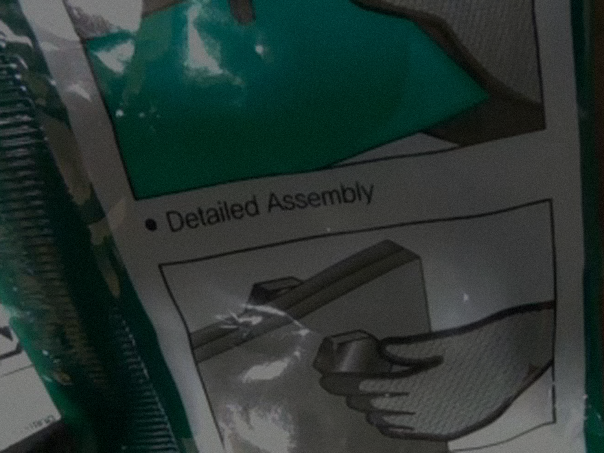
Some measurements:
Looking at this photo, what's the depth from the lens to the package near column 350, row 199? 3.2 in
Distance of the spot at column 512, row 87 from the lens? 2.9 in
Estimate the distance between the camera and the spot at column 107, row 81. 3.1 in
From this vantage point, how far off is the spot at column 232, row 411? 3.7 in
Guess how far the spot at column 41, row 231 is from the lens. 3.4 in
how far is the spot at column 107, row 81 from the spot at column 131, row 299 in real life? 1.2 in
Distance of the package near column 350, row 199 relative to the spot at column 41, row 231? 1.7 in
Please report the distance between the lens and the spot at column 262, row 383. 3.7 in
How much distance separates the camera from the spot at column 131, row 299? 3.5 in
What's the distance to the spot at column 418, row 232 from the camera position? 3.2 in
